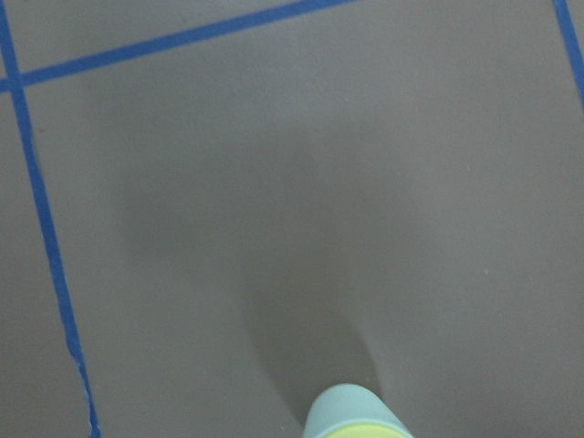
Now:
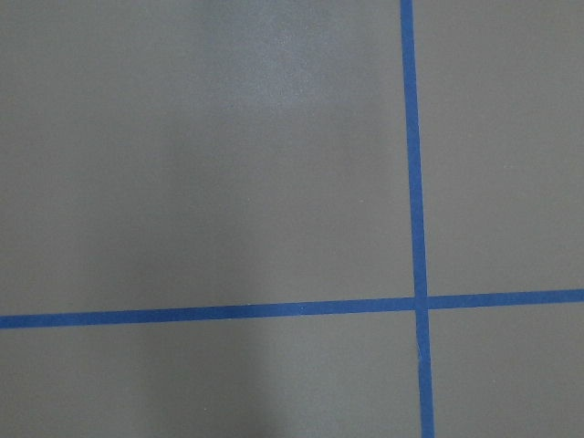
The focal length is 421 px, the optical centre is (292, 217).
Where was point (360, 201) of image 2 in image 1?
out of view
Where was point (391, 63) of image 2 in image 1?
out of view
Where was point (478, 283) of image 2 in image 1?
out of view
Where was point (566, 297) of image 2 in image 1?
out of view
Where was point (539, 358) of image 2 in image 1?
out of view
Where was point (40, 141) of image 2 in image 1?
out of view
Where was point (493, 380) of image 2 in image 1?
out of view
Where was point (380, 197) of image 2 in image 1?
out of view
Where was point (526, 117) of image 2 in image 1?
out of view
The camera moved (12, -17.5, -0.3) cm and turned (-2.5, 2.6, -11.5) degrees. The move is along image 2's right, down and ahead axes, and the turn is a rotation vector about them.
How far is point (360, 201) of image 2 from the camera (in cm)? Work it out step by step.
Same point in image 1: out of view, so can't triangulate
Depth by eye ≈ 33.2 cm
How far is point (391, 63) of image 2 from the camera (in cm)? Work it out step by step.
Same point in image 1: out of view, so can't triangulate
Depth by eye ≈ 33.7 cm
